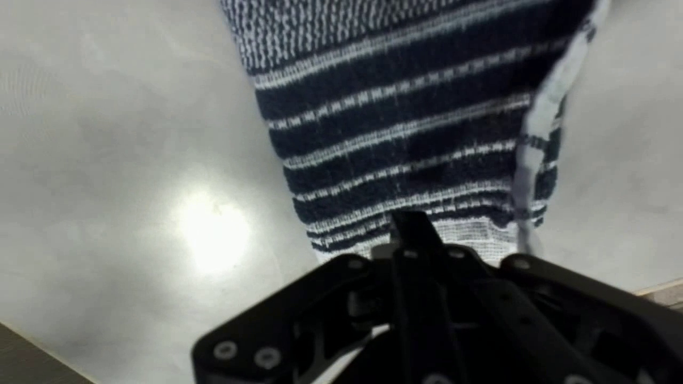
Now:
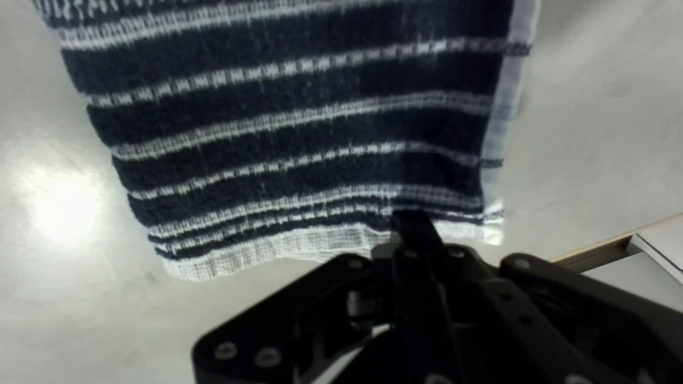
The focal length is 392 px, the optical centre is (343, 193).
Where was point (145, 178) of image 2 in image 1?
[308, 183]
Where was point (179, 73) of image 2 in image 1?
[333, 97]
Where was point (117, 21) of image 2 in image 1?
[294, 64]
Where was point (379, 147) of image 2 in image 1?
[503, 145]
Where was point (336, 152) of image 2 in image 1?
[462, 152]
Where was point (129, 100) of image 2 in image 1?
[298, 122]
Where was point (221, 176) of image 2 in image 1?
[363, 179]
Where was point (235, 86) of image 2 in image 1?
[375, 103]
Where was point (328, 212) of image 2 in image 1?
[456, 206]
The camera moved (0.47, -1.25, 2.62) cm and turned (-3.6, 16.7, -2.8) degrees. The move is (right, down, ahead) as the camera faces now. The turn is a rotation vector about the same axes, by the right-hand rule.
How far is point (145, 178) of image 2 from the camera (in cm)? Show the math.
Same point in image 1: (308, 183)
Lens distortion: small
Corrected for the turn = (308, 183) rotated by (3.6, -16.7, 2.8) degrees = (187, 152)
Parallax in x = 187 - 145 = 42 px
Pixels from centre = 187 - 343 = -156 px
Depth = (focal length * move right - pixels from centre * move ahead) / parallax = (392 * 0.47 - (-156) * 2.62) / 42 = (184.24 - (-408.72)) / 42 = 592.96 / 42 = 14.1 cm
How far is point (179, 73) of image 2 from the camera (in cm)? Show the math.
Same point in image 1: (333, 97)
Lens distortion: small
Corrected for the turn = (333, 97) rotated by (3.6, -16.7, 2.8) degrees = (219, 61)
Parallax in x = 219 - 179 = 40 px
Pixels from centre = 219 - 343 = -124 px
Depth = (focal length * move right - pixels from centre * move ahead) / parallax = (392 * 0.47 - (-124) * 2.62) / 40 = (184.24 - (-324.88)) / 40 = 509.12 / 40 = 12.7 cm
